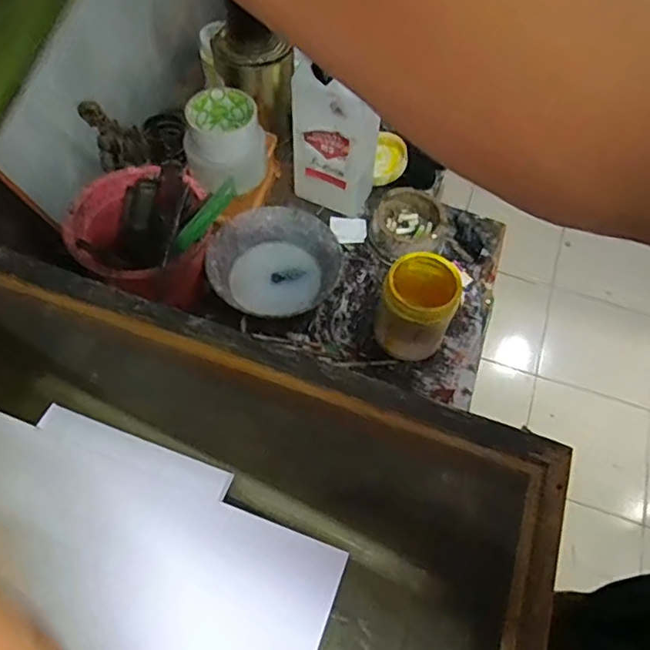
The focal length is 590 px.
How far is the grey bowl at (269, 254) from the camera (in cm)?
71.3
